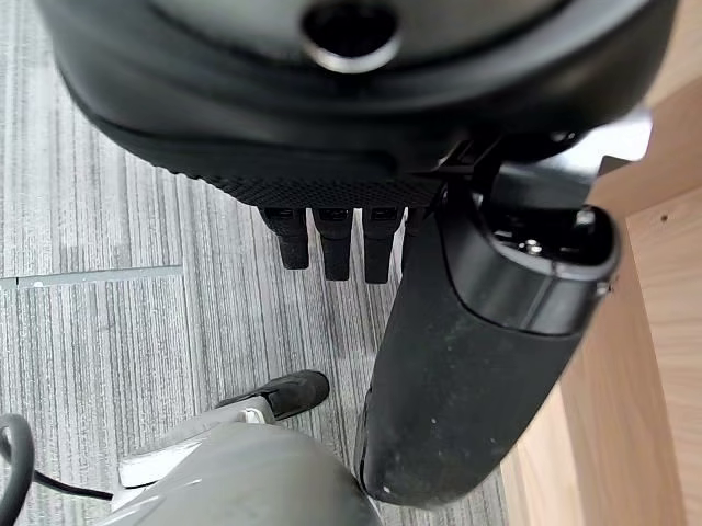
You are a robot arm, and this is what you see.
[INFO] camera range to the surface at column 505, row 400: 6.4 centimeters.
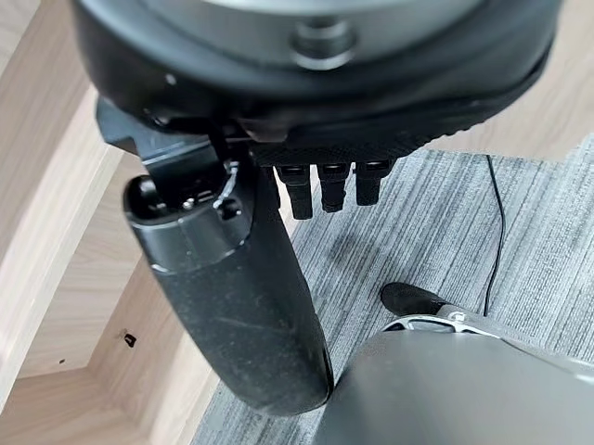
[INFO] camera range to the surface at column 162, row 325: 67.4 centimeters.
